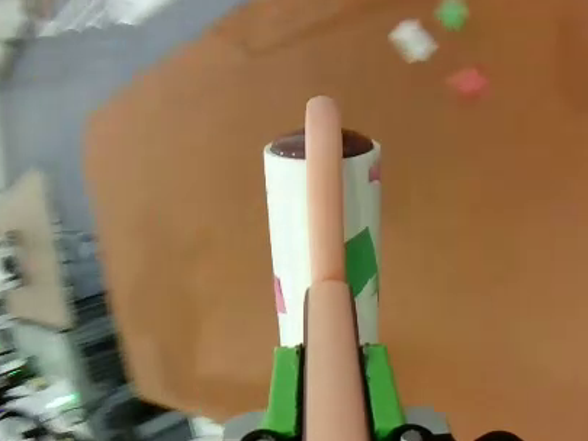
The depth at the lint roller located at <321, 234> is 17.1cm.
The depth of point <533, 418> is 43.2cm.
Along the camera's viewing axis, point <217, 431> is 102.3cm out.
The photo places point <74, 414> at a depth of 180.9cm.
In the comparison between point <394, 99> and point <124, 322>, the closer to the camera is point <394, 99>.
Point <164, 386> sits 94.9cm from the camera.
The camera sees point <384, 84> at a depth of 49.3cm.
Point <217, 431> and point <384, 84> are 81.6cm apart.
